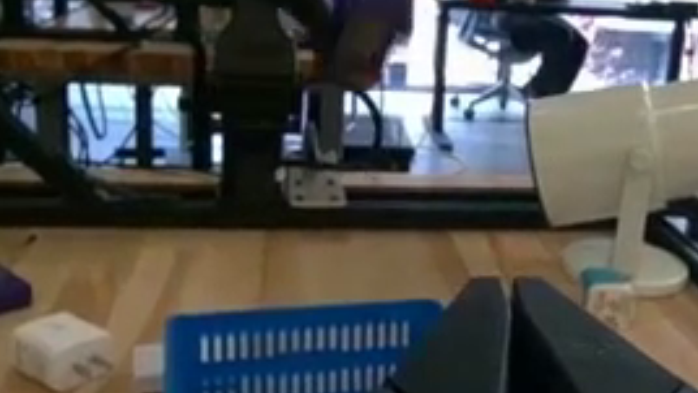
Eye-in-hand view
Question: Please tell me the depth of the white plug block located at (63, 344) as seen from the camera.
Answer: 48.3 cm

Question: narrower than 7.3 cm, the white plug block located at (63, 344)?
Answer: yes

